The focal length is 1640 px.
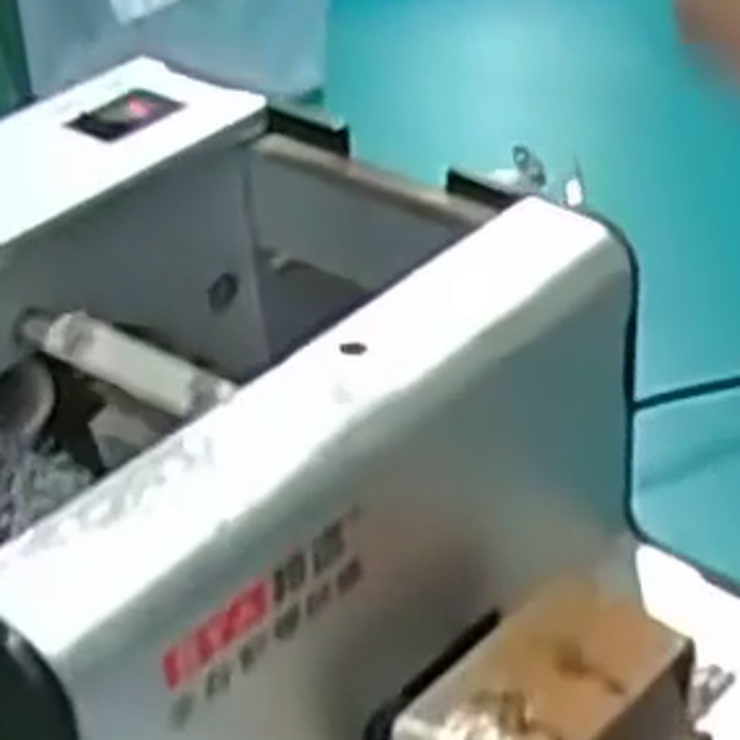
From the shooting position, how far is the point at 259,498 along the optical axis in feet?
0.738

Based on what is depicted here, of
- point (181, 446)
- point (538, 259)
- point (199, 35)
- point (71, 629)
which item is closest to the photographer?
point (71, 629)

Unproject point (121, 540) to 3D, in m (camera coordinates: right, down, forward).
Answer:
(-0.032, 0.022, 0.218)

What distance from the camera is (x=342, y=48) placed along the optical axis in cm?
71.3

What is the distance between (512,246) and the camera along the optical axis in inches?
10.75

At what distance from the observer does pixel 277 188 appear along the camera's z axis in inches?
12.60

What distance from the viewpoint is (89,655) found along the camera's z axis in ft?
0.674

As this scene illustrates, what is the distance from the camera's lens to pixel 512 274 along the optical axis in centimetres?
26.7

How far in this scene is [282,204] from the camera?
0.322m

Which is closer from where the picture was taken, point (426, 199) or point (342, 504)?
point (342, 504)

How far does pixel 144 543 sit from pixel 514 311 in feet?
0.239

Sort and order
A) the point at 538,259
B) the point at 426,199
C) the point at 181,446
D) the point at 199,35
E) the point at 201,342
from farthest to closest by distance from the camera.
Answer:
1. the point at 199,35
2. the point at 201,342
3. the point at 426,199
4. the point at 538,259
5. the point at 181,446

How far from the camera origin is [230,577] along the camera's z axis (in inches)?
8.72

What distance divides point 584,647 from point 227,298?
11.6cm

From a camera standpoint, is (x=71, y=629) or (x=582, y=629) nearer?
(x=71, y=629)

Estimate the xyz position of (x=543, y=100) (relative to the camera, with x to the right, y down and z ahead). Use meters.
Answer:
(0.072, -0.112, 0.676)

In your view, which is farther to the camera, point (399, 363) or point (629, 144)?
point (629, 144)

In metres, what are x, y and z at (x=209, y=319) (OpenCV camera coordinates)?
(-0.032, -0.010, 0.333)

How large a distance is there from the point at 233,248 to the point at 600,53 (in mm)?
395

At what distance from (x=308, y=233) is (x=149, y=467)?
101 millimetres

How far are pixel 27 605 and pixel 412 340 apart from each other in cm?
7.4

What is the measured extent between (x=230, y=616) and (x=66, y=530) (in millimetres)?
25

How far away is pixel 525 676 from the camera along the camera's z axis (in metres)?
0.248
